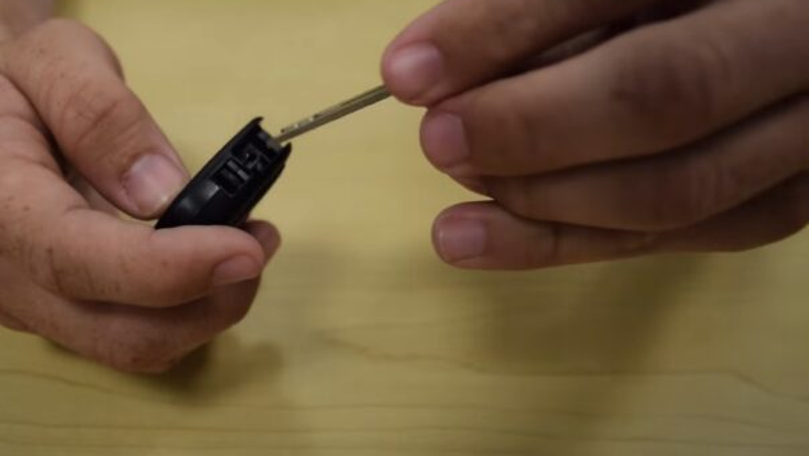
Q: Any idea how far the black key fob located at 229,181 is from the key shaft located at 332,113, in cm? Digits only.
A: 3
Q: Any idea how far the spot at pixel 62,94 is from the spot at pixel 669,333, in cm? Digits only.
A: 19
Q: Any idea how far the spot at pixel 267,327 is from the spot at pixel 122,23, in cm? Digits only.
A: 15
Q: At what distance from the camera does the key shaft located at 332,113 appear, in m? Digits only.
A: 0.32
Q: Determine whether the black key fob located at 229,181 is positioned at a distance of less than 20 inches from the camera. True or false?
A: True.
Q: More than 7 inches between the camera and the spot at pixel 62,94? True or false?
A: True.
